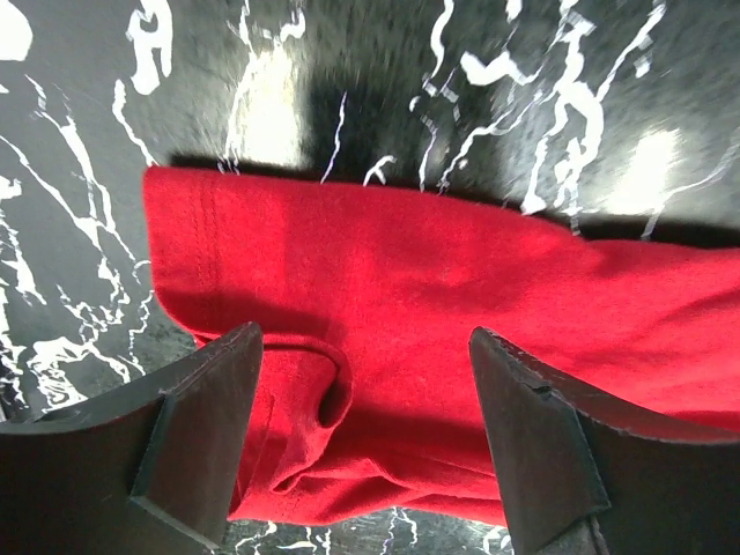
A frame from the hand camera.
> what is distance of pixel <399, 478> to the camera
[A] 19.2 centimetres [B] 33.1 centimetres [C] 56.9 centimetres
A
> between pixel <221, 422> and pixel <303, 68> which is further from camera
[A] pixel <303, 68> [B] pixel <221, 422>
A
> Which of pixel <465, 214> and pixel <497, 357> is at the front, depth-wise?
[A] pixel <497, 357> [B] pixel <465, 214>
A
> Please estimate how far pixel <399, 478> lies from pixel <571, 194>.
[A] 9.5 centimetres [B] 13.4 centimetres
B
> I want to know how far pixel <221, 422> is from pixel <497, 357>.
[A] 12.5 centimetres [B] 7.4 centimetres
B
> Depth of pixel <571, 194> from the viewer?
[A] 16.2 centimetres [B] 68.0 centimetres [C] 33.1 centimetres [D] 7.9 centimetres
A
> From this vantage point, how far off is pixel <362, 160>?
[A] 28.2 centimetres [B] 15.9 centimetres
B
